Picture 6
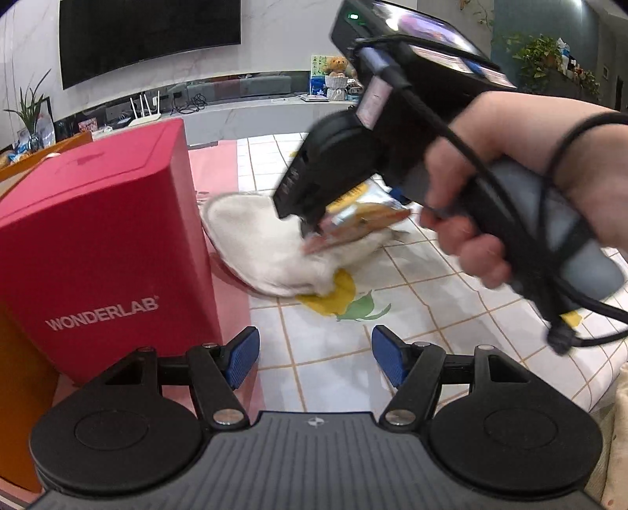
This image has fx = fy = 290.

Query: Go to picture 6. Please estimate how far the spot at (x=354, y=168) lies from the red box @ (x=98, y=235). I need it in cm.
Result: It's about 13.9 centimetres.
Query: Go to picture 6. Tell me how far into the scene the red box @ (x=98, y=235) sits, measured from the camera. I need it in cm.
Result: The red box @ (x=98, y=235) sits about 9.7 centimetres away.
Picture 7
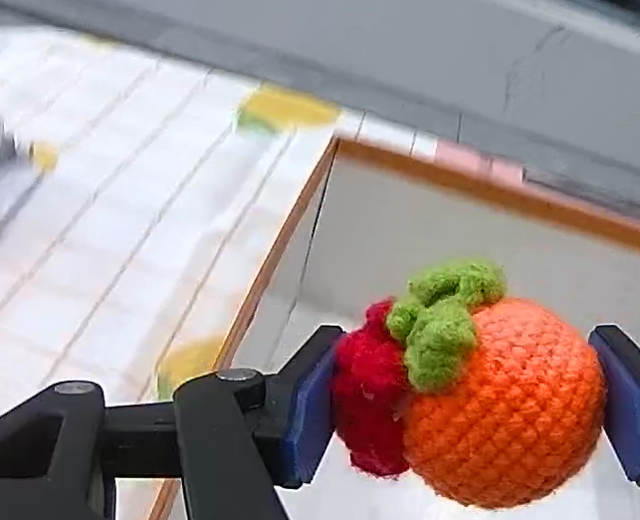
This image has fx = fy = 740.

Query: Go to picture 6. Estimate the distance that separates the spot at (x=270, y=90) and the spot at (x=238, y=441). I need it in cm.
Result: The distance is about 196.6 centimetres.
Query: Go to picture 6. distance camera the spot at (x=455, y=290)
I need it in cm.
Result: 22.0 centimetres, roughly.
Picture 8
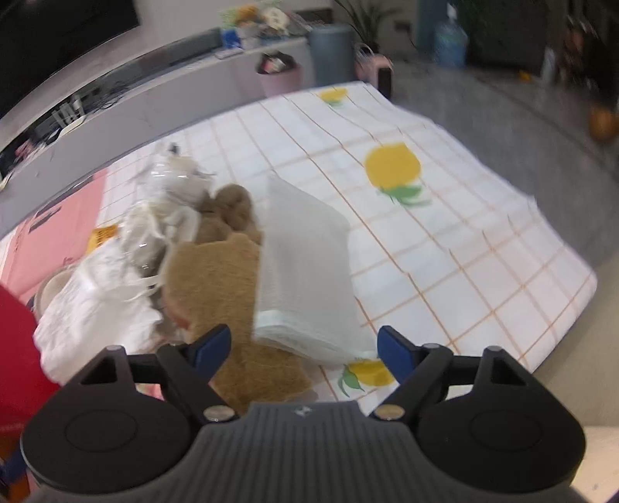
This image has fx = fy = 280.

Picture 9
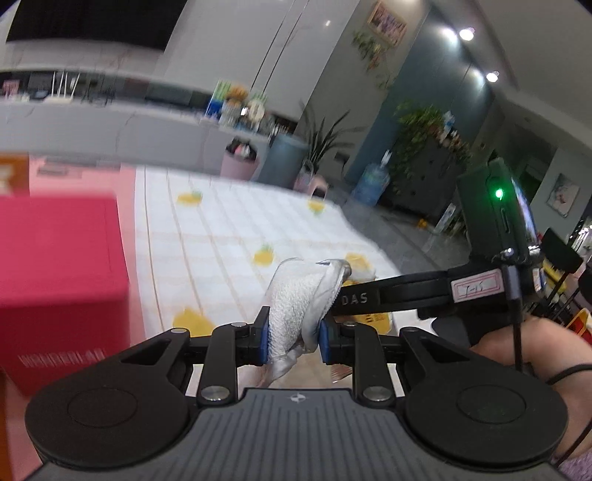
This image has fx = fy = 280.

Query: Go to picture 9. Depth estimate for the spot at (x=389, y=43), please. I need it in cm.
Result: 189.6 centimetres or so.
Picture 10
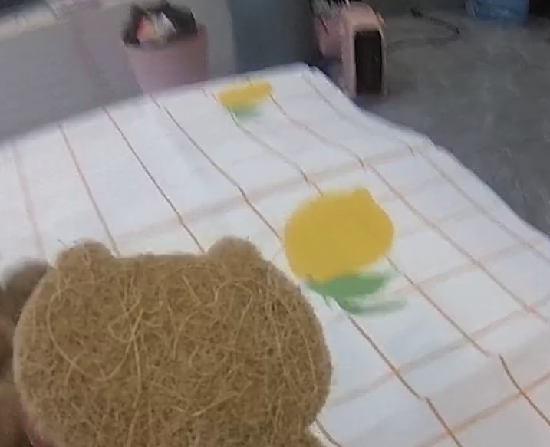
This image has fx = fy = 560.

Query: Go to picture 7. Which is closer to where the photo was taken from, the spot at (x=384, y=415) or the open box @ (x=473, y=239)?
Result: Should be the spot at (x=384, y=415).
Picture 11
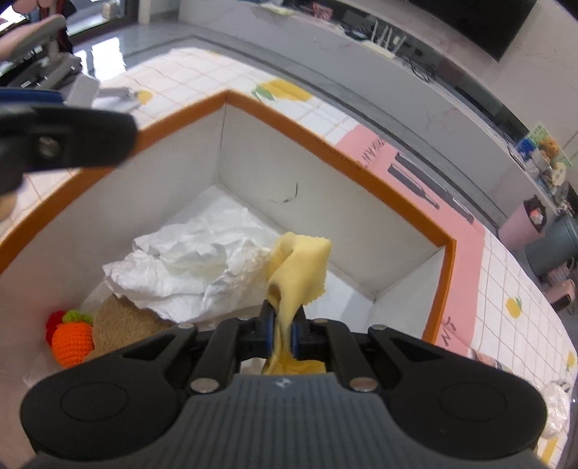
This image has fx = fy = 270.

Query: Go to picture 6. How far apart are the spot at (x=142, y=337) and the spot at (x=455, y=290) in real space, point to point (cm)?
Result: It comes to 22.7 centimetres.
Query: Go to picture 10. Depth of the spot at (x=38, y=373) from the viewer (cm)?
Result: About 9.8 centimetres.
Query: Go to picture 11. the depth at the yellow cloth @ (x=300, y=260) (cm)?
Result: Depth: 11.7 centimetres.
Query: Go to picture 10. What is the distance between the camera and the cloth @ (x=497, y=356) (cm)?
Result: The camera is 27.7 centimetres from the cloth @ (x=497, y=356).
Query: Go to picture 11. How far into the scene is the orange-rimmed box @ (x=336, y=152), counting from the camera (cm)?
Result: It's about 17.8 centimetres away.
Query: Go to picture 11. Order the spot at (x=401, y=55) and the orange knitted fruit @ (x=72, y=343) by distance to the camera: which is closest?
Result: That would be the orange knitted fruit @ (x=72, y=343).
